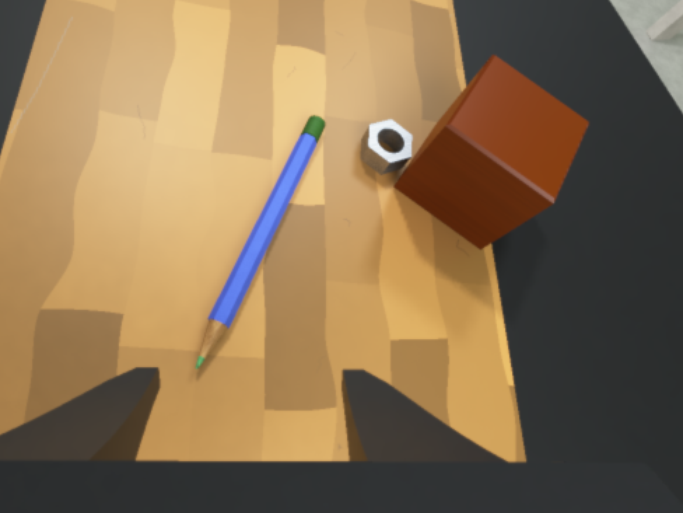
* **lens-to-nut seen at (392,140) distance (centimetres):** 28
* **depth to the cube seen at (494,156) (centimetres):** 22
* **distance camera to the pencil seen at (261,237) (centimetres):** 22
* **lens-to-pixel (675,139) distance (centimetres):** 37
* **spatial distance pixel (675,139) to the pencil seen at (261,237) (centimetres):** 33
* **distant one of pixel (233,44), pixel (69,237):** pixel (233,44)
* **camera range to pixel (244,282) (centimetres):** 21
